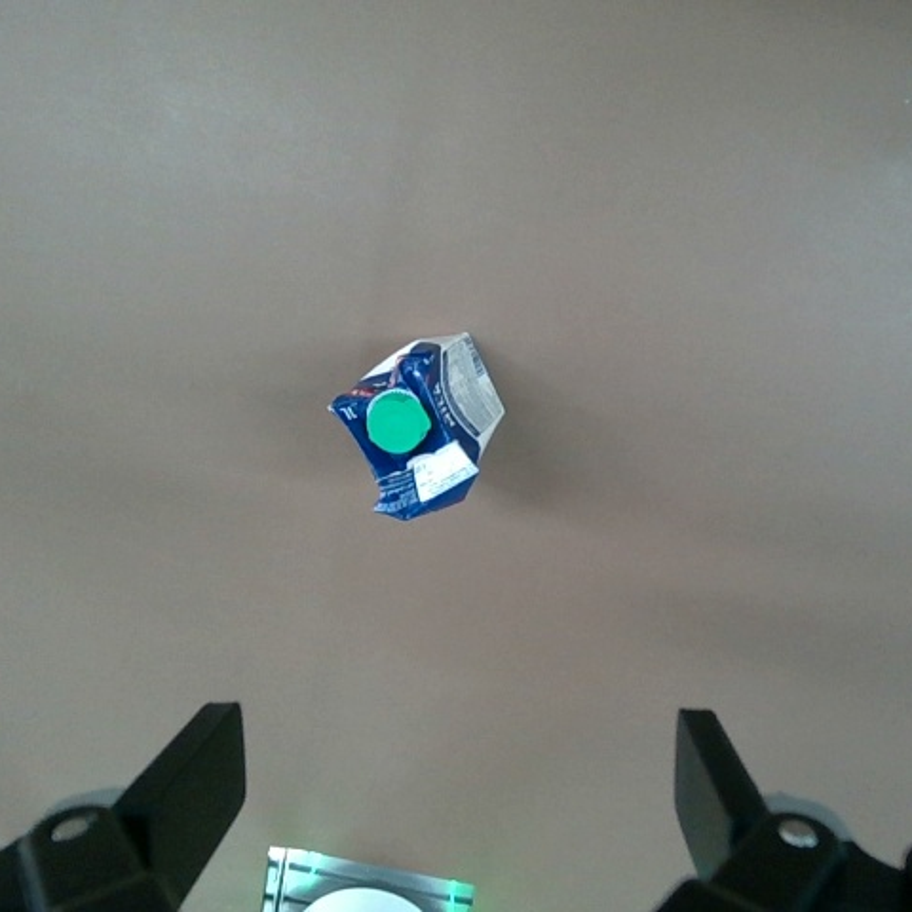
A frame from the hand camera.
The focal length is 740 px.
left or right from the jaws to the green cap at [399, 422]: left
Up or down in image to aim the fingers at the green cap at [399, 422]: up
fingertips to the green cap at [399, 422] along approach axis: 23.3 cm
